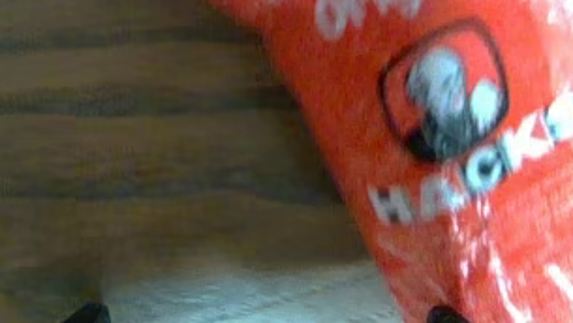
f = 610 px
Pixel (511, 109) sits 3.8 inches from the camera.
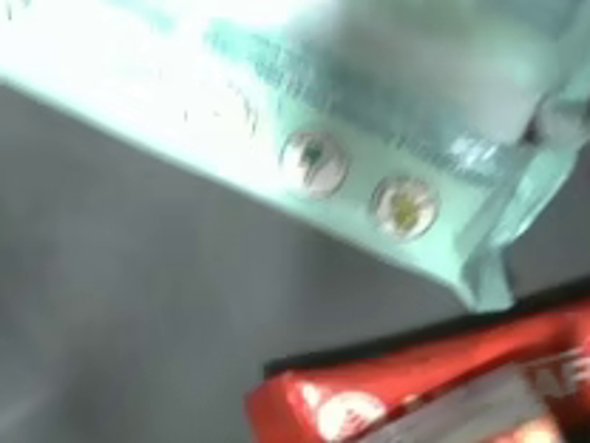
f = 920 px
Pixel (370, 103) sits 7.1 inches from the camera.
